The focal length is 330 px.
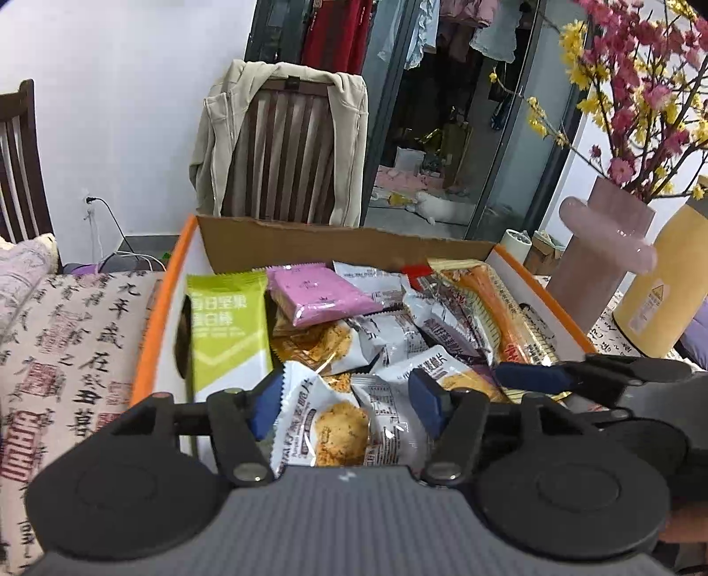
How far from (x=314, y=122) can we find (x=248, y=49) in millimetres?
699

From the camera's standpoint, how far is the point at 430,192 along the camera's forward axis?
309.5cm

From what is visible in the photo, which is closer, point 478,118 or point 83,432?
point 83,432

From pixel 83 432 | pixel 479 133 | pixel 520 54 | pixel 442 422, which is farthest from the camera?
pixel 479 133

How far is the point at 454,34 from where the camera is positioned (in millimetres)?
2064

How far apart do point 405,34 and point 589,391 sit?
6.307ft

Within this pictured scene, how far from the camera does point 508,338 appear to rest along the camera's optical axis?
263 mm

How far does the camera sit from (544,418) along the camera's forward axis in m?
0.080

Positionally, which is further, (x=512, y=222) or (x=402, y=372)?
(x=512, y=222)

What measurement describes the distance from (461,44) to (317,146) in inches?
92.04

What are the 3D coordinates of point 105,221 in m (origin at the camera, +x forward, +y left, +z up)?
(1.125, 1.056, 0.312)

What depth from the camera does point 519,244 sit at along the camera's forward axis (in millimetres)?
2030

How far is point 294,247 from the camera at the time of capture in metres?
0.303

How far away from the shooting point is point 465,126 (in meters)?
3.226

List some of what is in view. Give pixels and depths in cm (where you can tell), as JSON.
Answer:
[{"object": "tablecloth", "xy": [75, 337], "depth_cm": 20.4}, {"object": "pink pack", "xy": [319, 299], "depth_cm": 24.3}, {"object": "white oat-crisp packet", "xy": [323, 426]}, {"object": "orange-rimmed cardboard box", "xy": [159, 301], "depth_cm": 16.9}, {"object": "yellow flask", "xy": [659, 284]}, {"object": "beige jacket", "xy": [349, 133], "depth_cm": 93.0}]

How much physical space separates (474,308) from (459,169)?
3566mm

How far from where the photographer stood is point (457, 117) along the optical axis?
3221mm

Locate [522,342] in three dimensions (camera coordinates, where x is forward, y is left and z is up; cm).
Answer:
(26.9, -15.8, -4.5)
